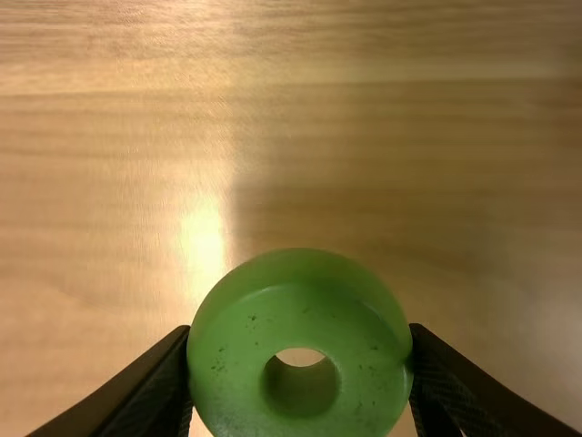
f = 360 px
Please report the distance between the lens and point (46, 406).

14.9 centimeters, roughly.

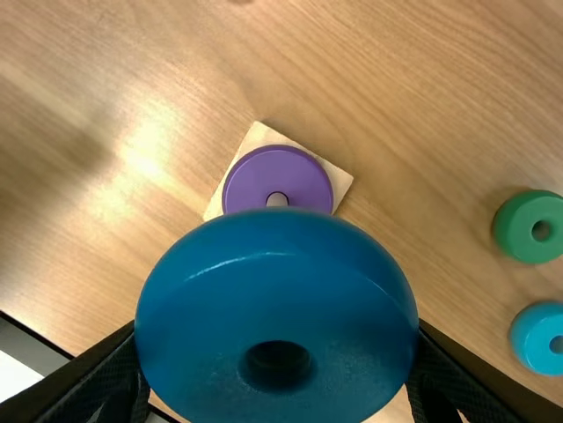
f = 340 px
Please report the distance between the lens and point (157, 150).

26.5 centimeters, roughly.

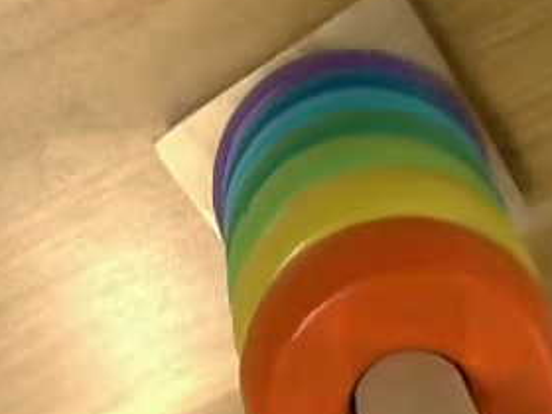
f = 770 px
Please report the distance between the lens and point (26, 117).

25.1 centimeters, roughly.

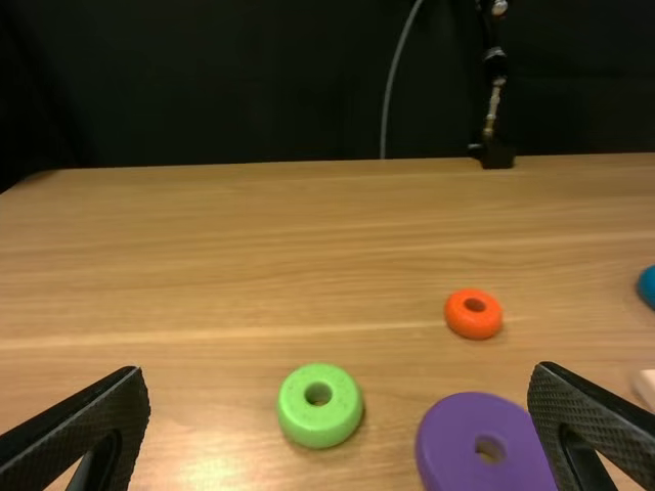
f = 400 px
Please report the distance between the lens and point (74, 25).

57.4 centimeters, roughly.

